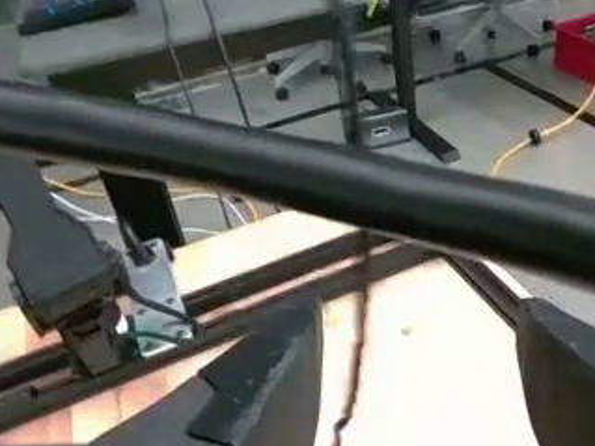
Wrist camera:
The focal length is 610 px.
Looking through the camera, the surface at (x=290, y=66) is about 314.2 cm away.
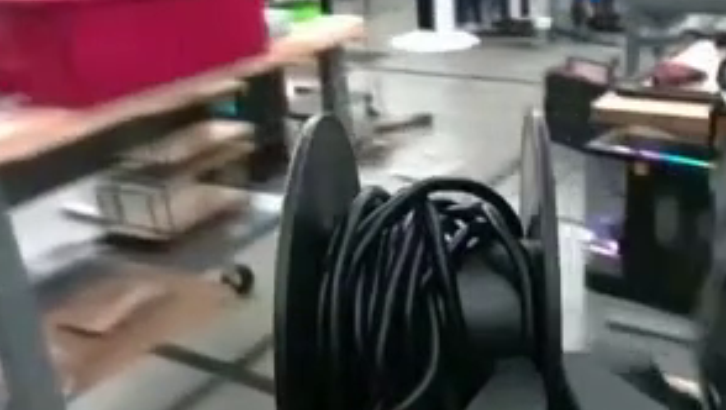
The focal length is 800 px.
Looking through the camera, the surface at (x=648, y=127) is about 217.0 cm away.
